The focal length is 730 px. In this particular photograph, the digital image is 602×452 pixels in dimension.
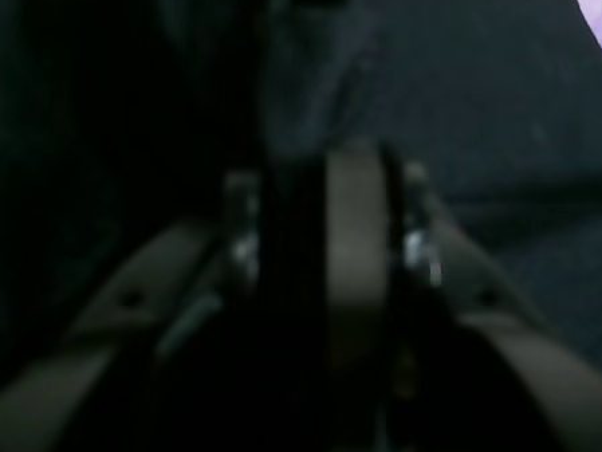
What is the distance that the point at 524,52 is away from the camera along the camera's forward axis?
16.7cm

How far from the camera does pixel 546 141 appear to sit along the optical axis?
0.556 ft

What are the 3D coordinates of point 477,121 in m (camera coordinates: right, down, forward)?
(0.040, -0.024, 0.165)

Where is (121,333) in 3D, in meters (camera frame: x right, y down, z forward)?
(-0.019, 0.011, 0.080)

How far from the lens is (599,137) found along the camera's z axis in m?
0.17

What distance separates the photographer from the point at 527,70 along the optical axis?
0.550 ft

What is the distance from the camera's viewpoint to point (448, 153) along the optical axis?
6.41 inches

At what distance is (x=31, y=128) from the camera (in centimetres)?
13.6

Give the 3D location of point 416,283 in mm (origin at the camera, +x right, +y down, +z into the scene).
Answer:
(14, 7, 91)

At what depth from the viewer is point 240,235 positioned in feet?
0.31

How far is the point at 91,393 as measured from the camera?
0.237 ft

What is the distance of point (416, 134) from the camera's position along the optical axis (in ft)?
0.53
